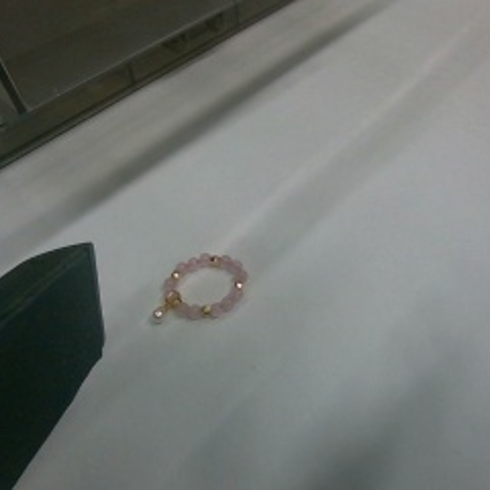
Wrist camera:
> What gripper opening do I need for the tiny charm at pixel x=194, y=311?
About 2.9 cm.
